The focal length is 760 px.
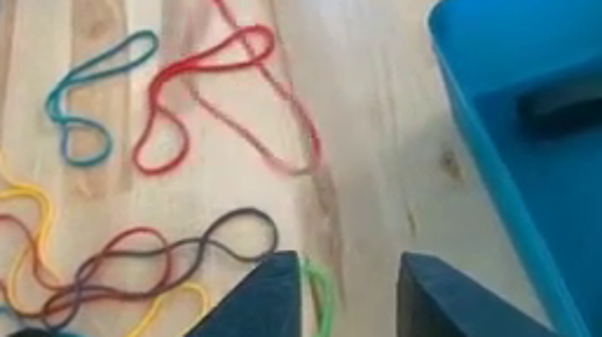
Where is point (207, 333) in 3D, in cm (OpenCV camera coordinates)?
(-1.0, 1.7, 7.9)

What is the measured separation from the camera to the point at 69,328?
38.6cm

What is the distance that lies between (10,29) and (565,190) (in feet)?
1.301

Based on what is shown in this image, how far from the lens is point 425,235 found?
0.376 metres

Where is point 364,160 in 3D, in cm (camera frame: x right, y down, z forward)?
(3.3, -0.5, 41.1)

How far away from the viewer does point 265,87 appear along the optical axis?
0.459 meters

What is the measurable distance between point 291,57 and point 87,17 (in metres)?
0.165

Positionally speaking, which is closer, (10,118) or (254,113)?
(254,113)

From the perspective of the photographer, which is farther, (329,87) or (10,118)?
(10,118)

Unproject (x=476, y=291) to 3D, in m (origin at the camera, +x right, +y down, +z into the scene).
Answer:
(0.021, 0.015, 0.093)

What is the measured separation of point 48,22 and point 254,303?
19.82 inches

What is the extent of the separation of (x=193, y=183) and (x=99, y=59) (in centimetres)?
13.5

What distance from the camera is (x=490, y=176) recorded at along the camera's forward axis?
0.358 meters

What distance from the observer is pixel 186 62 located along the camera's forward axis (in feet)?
1.595

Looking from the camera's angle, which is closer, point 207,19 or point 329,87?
point 329,87

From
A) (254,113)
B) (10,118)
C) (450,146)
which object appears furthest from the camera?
(10,118)

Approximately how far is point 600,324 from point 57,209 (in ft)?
0.957

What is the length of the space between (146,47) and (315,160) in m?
0.158

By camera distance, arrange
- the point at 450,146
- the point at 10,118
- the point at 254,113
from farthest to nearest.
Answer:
the point at 10,118 → the point at 254,113 → the point at 450,146

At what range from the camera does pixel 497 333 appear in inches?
3.14

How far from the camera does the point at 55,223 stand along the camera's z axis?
0.430 m

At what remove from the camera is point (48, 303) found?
0.396 metres

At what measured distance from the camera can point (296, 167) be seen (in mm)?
418
